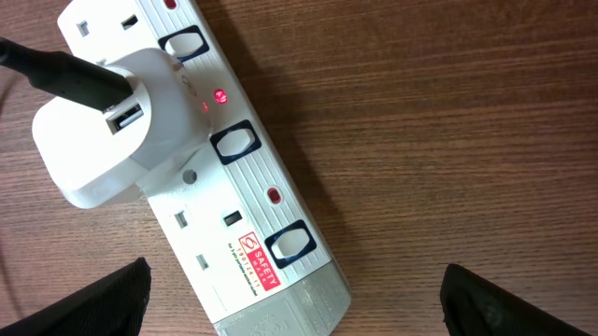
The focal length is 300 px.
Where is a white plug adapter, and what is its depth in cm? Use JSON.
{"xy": [113, 152], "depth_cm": 11.2}
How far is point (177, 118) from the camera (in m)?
0.113
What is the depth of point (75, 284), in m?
0.182
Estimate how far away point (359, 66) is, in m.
0.155
